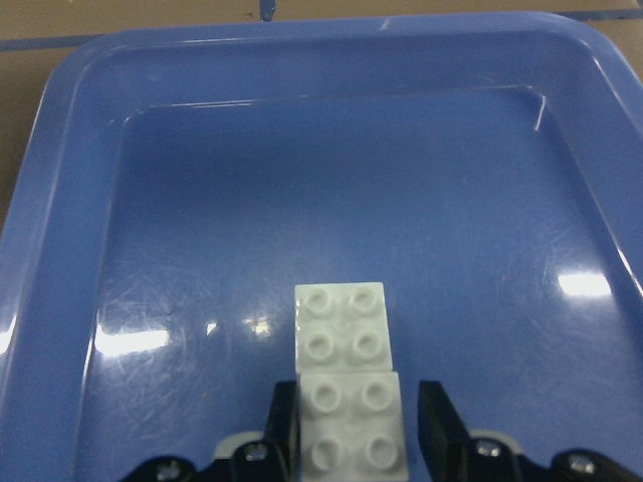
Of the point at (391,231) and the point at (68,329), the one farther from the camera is the point at (391,231).
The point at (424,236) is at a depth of 8 inches.
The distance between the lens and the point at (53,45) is 10 inches.
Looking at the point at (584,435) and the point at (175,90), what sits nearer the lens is the point at (584,435).
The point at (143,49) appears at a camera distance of 9 inches.
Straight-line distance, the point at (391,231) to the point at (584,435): 4 inches.
